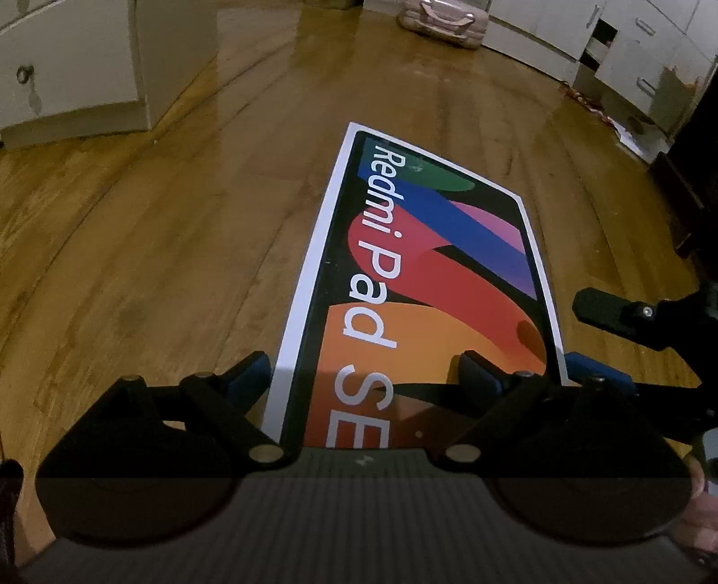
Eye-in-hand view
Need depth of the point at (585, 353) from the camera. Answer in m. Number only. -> 0.258
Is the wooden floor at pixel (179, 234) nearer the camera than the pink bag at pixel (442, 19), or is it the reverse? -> wooden floor
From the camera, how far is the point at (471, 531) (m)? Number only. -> 0.039
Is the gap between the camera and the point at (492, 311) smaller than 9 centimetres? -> No
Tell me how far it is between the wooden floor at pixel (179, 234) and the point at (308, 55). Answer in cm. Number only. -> 46.9
